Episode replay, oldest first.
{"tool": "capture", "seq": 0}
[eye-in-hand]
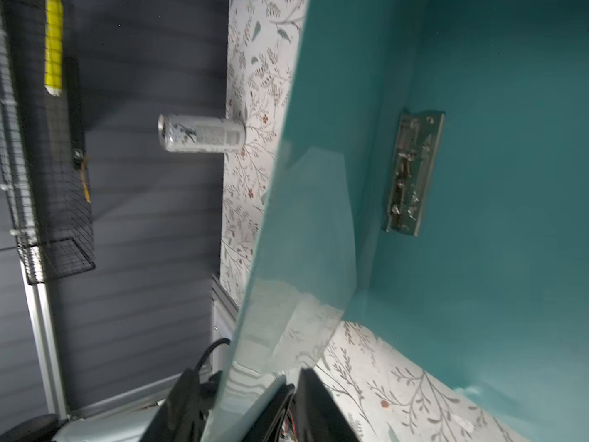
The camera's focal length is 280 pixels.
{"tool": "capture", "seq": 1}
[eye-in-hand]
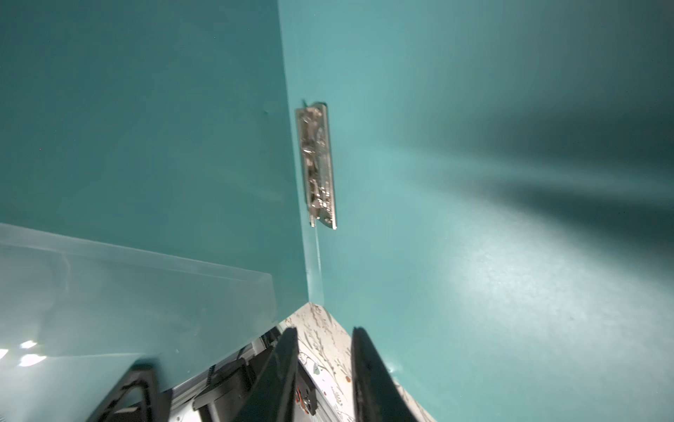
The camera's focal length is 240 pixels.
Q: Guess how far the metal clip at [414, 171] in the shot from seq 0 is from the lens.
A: 10.6 inches
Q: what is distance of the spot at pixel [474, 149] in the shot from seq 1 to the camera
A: 4.0 inches
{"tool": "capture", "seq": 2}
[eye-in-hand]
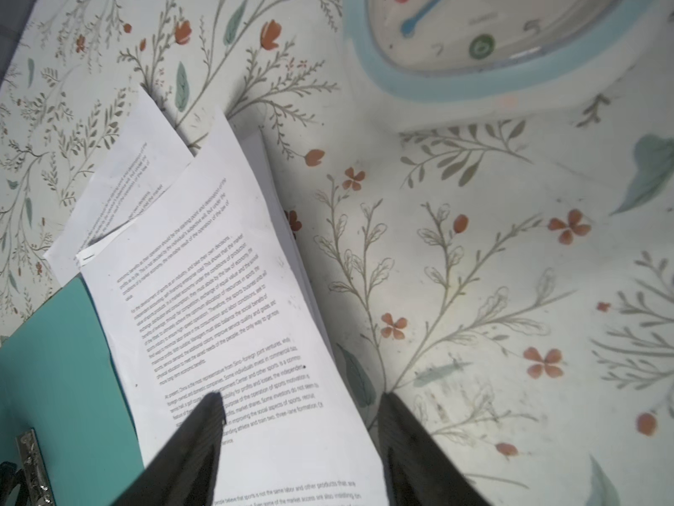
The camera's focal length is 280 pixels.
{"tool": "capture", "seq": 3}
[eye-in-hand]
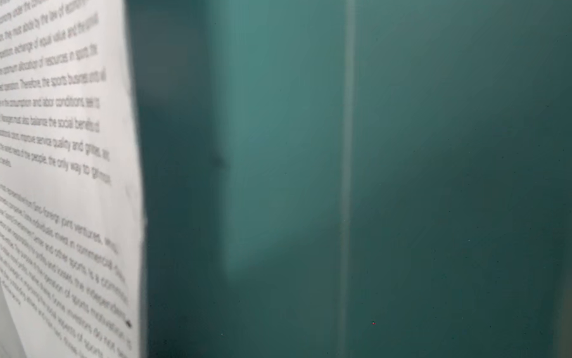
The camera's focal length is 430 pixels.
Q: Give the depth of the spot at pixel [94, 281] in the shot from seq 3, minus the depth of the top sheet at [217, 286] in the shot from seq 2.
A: -3.4 inches
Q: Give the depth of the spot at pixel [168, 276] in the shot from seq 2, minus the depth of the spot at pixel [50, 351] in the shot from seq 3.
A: 2.8 inches
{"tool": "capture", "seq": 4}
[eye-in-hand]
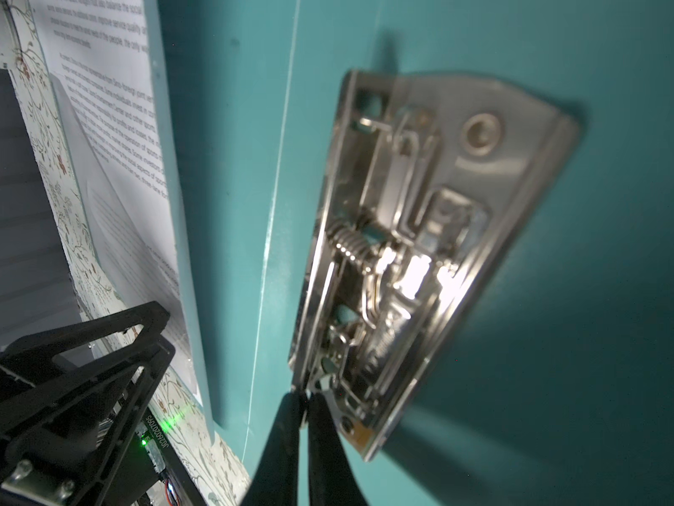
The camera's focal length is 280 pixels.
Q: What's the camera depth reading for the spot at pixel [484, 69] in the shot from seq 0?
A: 8.8 inches
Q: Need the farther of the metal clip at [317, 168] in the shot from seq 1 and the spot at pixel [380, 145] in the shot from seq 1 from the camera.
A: The metal clip at [317, 168] in the shot from seq 1
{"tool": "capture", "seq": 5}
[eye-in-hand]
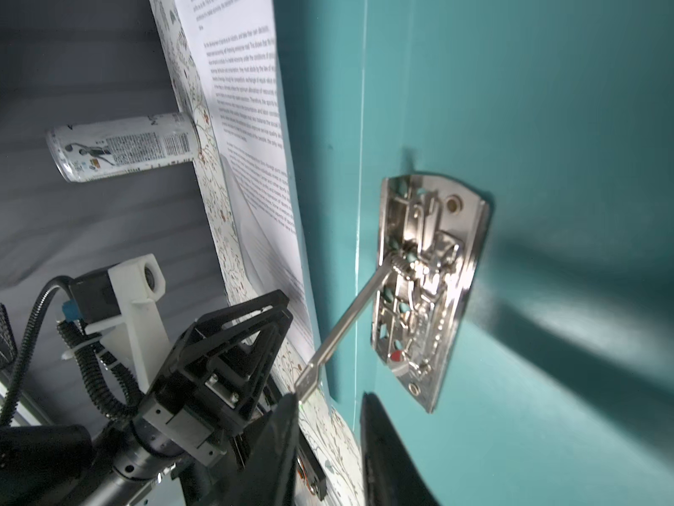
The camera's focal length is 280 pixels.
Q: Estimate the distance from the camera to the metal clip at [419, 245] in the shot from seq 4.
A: 2.3 inches
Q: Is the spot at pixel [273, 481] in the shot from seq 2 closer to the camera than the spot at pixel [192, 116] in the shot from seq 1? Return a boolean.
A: False
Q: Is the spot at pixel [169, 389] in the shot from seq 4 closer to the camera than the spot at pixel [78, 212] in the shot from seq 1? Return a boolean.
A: False
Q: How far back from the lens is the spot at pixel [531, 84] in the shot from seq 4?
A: 1.7 inches
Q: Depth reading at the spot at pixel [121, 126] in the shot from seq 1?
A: 5.0 inches
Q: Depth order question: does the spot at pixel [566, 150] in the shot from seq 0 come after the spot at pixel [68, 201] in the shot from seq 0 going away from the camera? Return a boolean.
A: False
